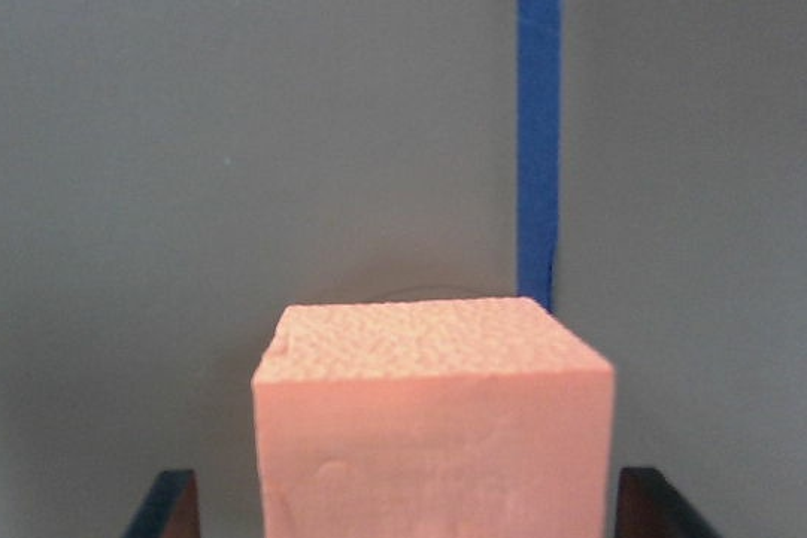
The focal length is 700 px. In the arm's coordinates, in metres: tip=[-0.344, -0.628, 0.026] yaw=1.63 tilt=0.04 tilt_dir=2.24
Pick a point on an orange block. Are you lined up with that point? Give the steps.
Orange block: at (433, 486)
Spot straight below the gripper: (405, 488)
Error right in the image ≈ 0.002 m
Error up in the image ≈ 0.018 m
Image right, in the arm's axes = (cos(yaw), sin(yaw)) = (cos(1.63), sin(1.63)) = (-0.059, 0.998)
Image up, in the arm's axes = (-sin(yaw), cos(yaw)) = (-0.998, -0.059)
Move = error right × image right + error up × image up = 0.002 × (-0.059, 0.998) + 0.018 × (-0.998, -0.059) = (-0.018, 0.001) m
Target = tip + move = (-0.344, -0.628) + (-0.018, 0.001) = (-0.362, -0.627) m
Distance to move = √((-0.018)² + 0.001²) = 0.018 m
Lined up (within 0.02 m)? 0.018 < 0.02, so yes
